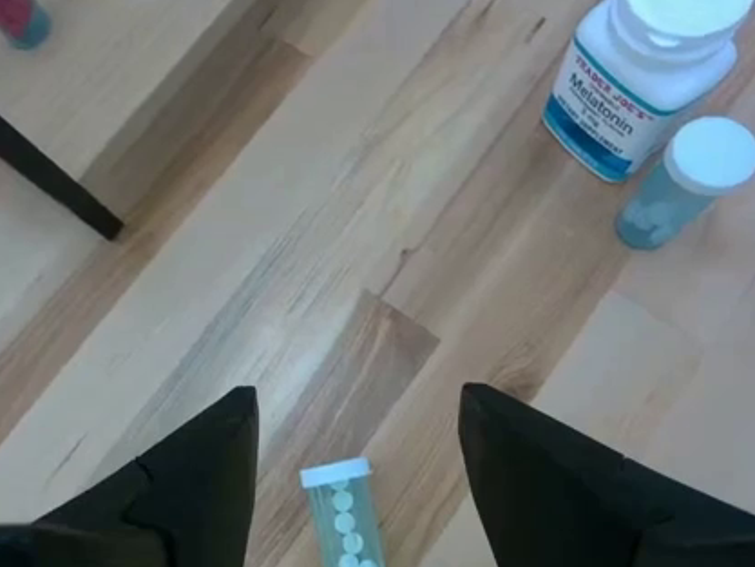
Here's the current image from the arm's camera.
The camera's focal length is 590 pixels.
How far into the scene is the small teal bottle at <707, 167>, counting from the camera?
approx. 0.192 m
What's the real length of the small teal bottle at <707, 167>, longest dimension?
approx. 0.063 m
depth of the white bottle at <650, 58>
approx. 0.193 m
